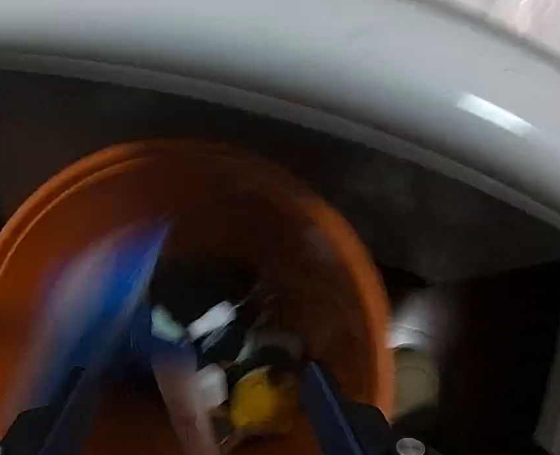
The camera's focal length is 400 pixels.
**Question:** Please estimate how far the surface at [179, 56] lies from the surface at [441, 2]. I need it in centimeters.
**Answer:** That's roughly 12.4 centimeters.

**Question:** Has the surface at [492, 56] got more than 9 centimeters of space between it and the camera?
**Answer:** yes

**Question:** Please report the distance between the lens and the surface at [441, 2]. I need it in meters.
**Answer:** Around 0.159 meters.

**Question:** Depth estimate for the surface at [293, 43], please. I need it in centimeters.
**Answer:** Depth: 14.6 centimeters.

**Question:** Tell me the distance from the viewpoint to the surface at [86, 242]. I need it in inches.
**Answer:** The depth is 10.7 inches.

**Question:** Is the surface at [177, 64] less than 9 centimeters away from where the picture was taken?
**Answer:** no

